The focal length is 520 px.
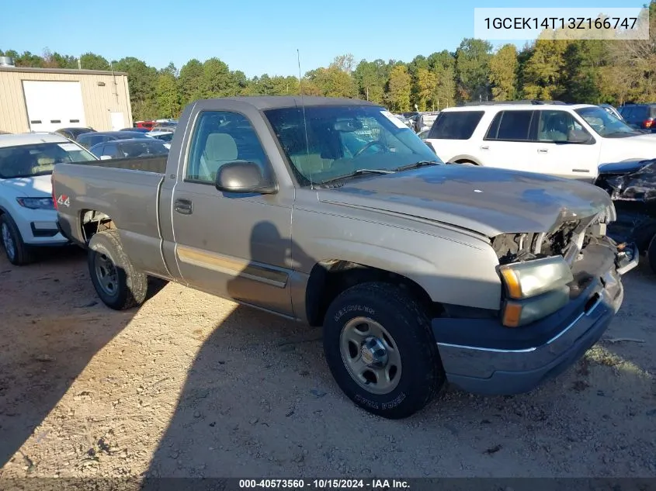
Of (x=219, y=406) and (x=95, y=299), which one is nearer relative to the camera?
(x=219, y=406)

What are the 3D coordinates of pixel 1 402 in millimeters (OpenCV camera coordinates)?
(-2332, 1119, 3723)

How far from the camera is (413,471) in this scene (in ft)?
9.40

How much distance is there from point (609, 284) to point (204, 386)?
2908mm

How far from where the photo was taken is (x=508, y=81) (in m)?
57.4

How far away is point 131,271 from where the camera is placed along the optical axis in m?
5.10

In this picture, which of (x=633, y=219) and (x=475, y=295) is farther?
(x=633, y=219)

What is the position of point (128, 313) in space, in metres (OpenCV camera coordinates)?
(-2.04, 0.70, 5.33)

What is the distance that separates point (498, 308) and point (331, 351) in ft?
3.96

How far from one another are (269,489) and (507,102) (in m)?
9.36

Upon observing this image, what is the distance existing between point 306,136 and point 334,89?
176 cm

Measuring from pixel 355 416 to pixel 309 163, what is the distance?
69.0 inches

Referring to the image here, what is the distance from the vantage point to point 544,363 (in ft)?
8.95

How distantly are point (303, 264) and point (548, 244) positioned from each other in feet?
5.25

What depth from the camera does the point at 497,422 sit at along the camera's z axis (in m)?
3.29

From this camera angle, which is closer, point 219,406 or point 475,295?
point 475,295

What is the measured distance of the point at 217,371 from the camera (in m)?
4.03

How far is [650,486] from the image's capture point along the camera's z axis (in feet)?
8.73

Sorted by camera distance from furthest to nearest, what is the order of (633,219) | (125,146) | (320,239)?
(125,146)
(633,219)
(320,239)

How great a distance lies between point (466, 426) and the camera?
10.7ft

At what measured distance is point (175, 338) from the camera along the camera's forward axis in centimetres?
468

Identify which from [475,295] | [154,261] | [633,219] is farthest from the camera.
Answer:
[633,219]

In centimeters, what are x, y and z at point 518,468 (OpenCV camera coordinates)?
(104, 122, 285)
